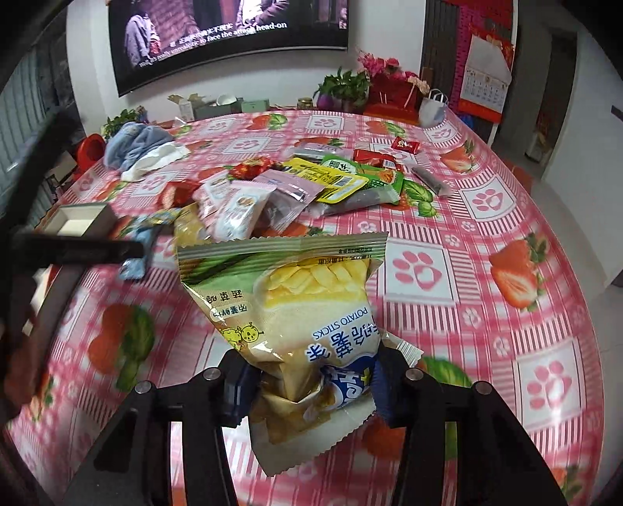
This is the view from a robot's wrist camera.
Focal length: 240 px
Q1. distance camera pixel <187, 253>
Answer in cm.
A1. 8.4 cm, roughly.

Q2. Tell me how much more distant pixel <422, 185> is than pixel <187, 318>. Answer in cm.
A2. The gap is 12.0 cm.

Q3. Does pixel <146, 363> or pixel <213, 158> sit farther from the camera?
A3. The more distant is pixel <213, 158>.

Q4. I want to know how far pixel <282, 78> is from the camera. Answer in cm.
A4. It's 118.7 cm away.

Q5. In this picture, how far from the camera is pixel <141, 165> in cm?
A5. 33.0 cm, roughly.

